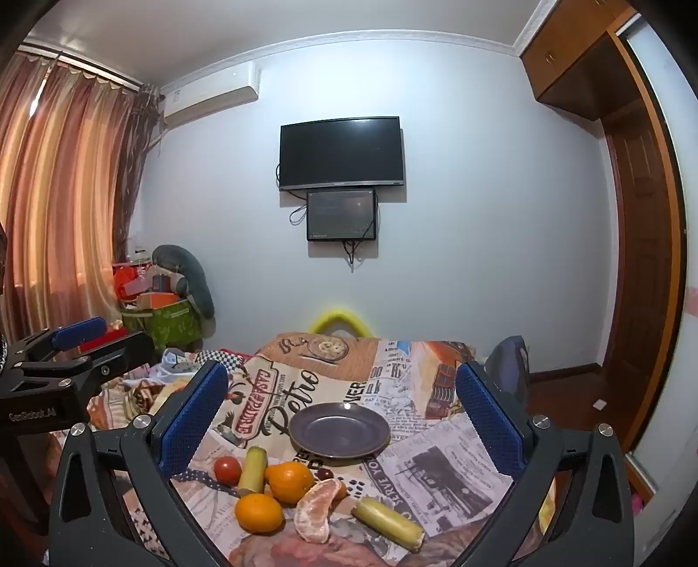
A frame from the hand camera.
The camera sees the spot at [432, 408] at a depth of fifty-five centimetres.
The real-world distance between the spot at [432, 408] and the spot at [263, 102] is approximately one hundred ninety-eight centimetres.
Relative to the camera, the spot at [263, 102] sits at a depth of one hundred fifty centimetres.
